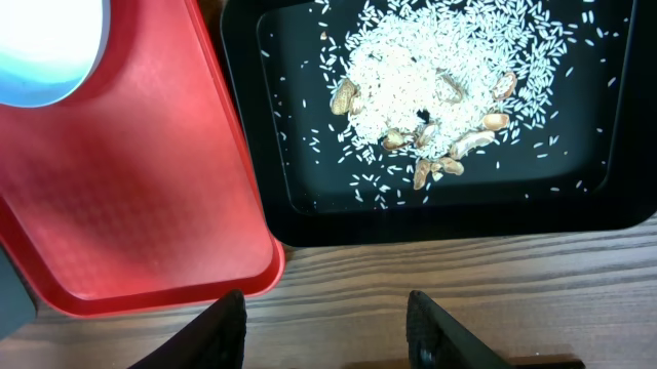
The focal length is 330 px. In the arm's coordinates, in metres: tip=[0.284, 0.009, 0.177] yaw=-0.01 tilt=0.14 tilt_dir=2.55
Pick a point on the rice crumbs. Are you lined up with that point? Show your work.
Rice crumbs: pixel (431, 83)
Spot straight below the gripper: (353, 149)
Error right in the picture: about 0.053 m
Error up in the picture: about 0.052 m
Picture right, in the arm's axes = (cos(yaw), sin(yaw)) = (cos(-0.01), sin(-0.01)) = (1.000, -0.010)
Picture up, in the arm's axes = (-sin(yaw), cos(yaw)) = (0.010, 1.000)
Move = error right * picture right + error up * picture up = 0.053 * (1.000, -0.010) + 0.052 * (0.010, 1.000) = (0.054, 0.051) m
New position = tip + move = (0.284, 0.009) + (0.054, 0.051) = (0.338, 0.060) m
Length of the move = sqrt(0.054^2 + 0.051^2) = 0.074 m
Lined up (within 0.02 m)? 0.074 >= 0.02, so no
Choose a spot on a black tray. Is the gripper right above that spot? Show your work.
Black tray: pixel (616, 195)
Spot straight below the gripper: (353, 149)
Error right in the picture: about 0.194 m
Error up in the picture: about -0.025 m
Picture right, in the arm's axes = (cos(yaw), sin(yaw)) = (cos(-0.01), sin(-0.01)) = (1.000, -0.010)
Picture up, in the arm's axes = (-sin(yaw), cos(yaw)) = (0.010, 1.000)
Move = error right * picture right + error up * picture up = 0.194 * (1.000, -0.010) + (-0.025) * (0.010, 1.000) = (0.194, -0.027) m
New position = tip + move = (0.284, 0.009) + (0.194, -0.027) = (0.478, -0.018) m
Length of the move = sqrt(0.194^2 + (-0.027)^2) = 0.196 m
Lined up (within 0.02 m)? 0.196 >= 0.02, so no
